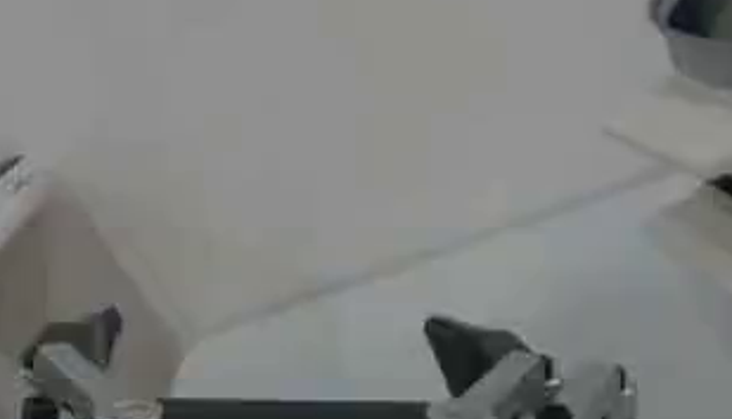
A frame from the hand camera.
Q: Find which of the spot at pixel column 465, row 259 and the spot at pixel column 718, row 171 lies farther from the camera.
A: The spot at pixel column 465, row 259
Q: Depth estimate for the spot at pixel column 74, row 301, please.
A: About 75.8 cm
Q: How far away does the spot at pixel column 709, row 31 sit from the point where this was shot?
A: About 43.0 cm
